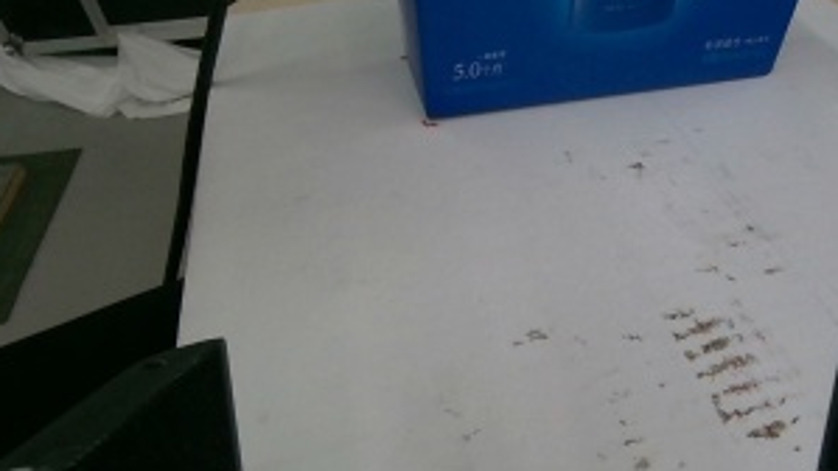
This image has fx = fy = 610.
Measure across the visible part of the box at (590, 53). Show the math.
Real size ≈ 24.7 cm
Endpoints: (410, 53), (777, 53)
Size in pixels = 777 - 410 = 367 px
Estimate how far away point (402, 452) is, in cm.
24.3
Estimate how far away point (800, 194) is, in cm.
33.8
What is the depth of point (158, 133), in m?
1.60
